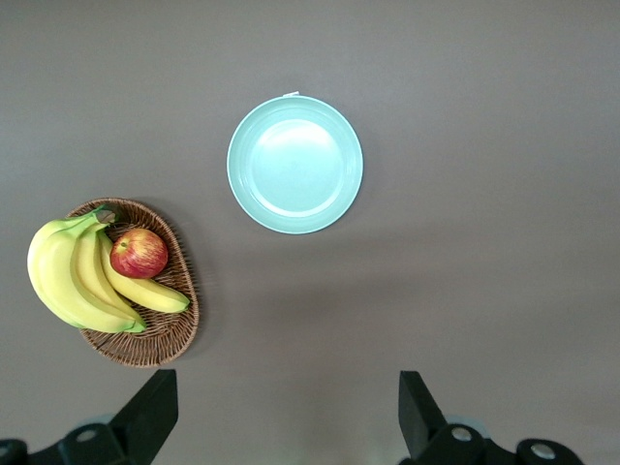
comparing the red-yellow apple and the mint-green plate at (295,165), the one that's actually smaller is the red-yellow apple.
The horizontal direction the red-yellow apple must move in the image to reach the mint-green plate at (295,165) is right.
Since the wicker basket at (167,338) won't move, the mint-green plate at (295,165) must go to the left in the image to meet it.
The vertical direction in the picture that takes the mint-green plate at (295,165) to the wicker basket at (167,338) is down.
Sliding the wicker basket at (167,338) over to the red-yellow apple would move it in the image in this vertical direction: up.
